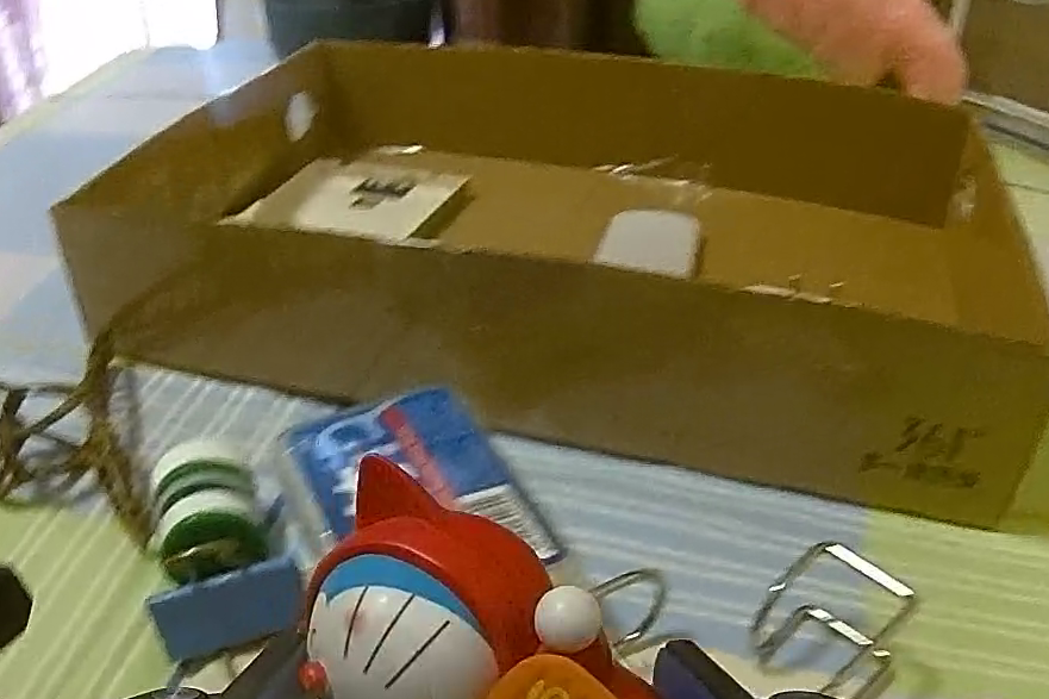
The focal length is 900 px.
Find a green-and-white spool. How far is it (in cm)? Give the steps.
Location: (206, 509)
Opposite edges: (154, 519), (257, 496)
Apparent span = sqrt((257 - 154)^2 + (519 - 496)^2) = 106 px
Real span ≈ 2.9 cm
Depth = focal length * real span / apparent span = 900 * 2.9 / 106 = 24.6 cm
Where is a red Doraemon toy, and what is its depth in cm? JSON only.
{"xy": [444, 642], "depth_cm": 12.2}
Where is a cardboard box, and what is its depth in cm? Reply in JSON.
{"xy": [861, 342], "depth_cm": 22.0}
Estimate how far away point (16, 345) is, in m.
0.339
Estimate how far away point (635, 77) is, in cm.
40.1
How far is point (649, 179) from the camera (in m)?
0.426
